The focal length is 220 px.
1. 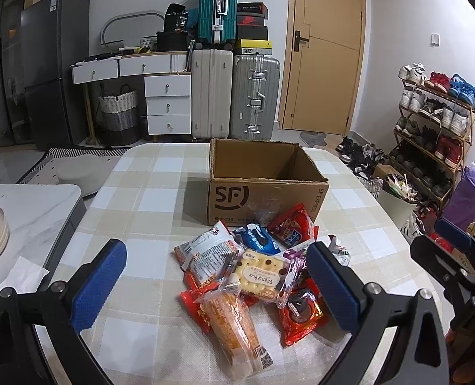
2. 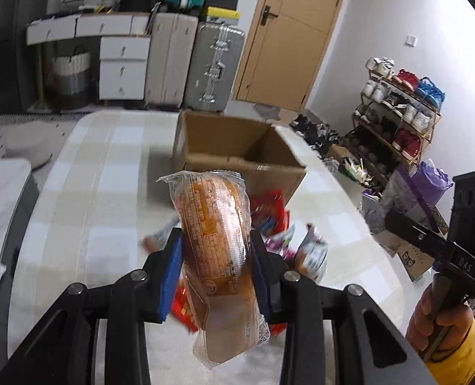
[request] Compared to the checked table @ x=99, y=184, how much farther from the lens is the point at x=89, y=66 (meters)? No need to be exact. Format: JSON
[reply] {"result_m": 0.9}
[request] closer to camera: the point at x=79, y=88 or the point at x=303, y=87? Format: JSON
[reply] {"result": "point at x=79, y=88"}
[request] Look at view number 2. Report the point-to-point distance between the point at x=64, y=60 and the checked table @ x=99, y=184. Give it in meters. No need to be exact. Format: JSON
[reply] {"result_m": 1.6}
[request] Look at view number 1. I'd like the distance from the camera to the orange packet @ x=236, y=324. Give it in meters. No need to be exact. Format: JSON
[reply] {"result_m": 0.2}
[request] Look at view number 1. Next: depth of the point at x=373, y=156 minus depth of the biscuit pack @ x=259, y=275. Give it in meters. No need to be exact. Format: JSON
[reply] {"result_m": 1.9}
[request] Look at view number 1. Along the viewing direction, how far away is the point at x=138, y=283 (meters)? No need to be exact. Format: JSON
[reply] {"result_m": 0.3}
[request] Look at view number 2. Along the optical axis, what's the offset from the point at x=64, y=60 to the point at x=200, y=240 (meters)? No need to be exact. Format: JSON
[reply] {"result_m": -0.9}
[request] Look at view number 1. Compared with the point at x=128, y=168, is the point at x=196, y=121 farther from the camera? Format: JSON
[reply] {"result": true}
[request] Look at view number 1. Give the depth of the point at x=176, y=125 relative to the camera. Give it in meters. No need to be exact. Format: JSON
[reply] {"result_m": 1.8}
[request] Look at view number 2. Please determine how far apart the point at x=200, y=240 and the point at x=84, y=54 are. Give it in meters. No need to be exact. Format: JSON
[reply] {"result_m": 2.0}
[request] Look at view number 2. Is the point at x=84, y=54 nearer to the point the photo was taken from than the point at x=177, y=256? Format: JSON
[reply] {"result": false}
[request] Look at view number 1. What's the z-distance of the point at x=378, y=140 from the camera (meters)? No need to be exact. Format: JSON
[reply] {"result_m": 2.4}
